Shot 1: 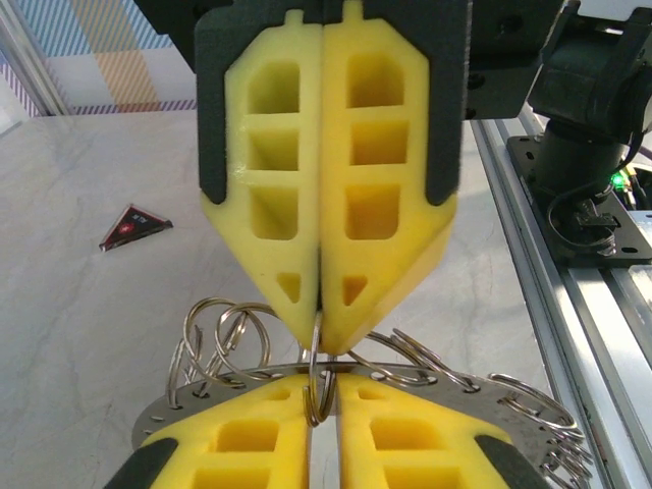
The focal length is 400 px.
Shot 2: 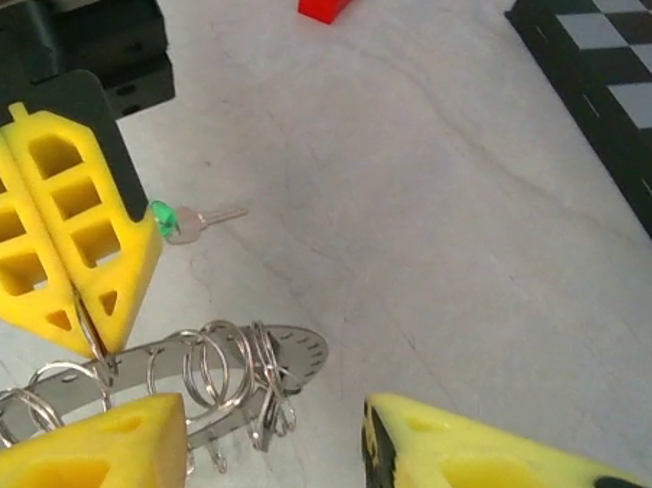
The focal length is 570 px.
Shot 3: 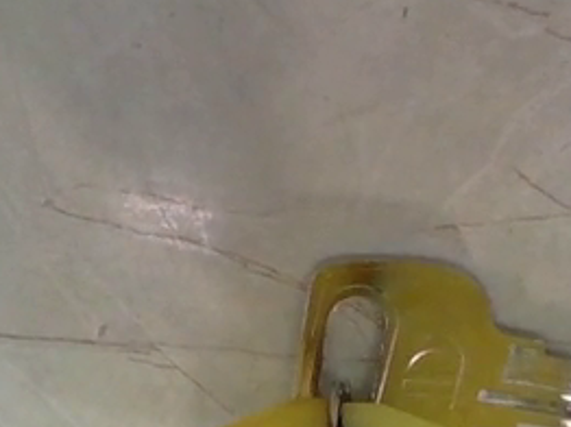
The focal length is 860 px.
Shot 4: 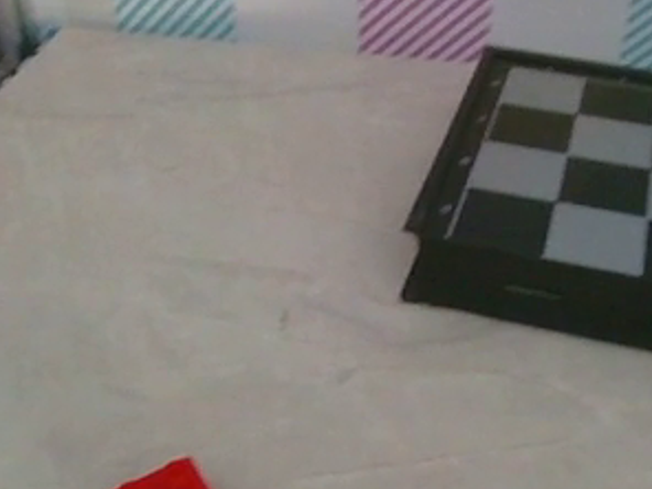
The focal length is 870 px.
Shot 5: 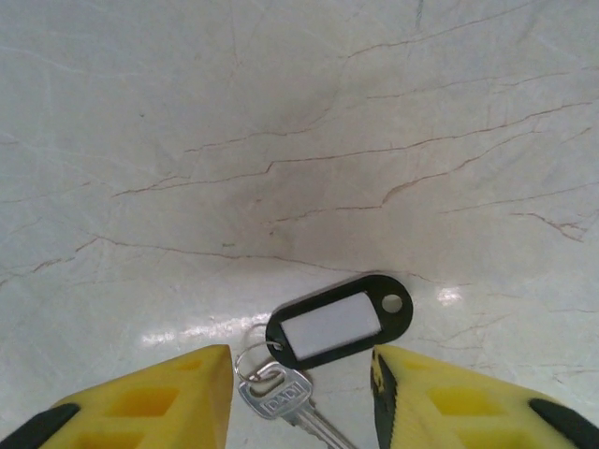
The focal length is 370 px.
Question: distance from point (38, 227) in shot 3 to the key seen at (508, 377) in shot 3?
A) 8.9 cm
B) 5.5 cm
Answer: B

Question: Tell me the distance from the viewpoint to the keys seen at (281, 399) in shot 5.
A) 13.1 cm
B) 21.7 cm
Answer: A

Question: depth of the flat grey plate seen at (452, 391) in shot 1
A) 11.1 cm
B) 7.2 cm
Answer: A

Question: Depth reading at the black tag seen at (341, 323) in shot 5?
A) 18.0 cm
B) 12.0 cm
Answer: B

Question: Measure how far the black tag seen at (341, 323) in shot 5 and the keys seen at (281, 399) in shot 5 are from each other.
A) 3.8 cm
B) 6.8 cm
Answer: A

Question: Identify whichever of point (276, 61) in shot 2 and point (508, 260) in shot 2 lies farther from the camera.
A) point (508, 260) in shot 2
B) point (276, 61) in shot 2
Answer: B

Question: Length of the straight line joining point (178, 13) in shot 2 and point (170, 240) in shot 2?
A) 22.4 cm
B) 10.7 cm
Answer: A

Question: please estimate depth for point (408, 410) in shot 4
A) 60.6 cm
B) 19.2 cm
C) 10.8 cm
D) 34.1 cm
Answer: D

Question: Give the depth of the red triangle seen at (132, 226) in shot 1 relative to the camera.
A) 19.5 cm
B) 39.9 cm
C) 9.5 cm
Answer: B

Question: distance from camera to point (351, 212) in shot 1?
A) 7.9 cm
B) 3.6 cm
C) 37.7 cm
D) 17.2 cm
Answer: A

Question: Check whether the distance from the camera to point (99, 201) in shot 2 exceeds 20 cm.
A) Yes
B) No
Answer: B

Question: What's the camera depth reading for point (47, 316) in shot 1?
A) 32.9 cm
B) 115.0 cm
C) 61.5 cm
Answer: A

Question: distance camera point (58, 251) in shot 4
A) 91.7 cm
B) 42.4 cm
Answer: B

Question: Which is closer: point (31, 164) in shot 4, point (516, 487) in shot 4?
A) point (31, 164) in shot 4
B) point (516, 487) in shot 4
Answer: B

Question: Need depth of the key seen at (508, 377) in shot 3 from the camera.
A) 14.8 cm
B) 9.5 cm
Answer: B

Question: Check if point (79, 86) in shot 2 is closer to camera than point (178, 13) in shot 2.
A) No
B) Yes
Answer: B

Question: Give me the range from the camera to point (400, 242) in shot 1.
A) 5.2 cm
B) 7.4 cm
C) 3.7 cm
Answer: B

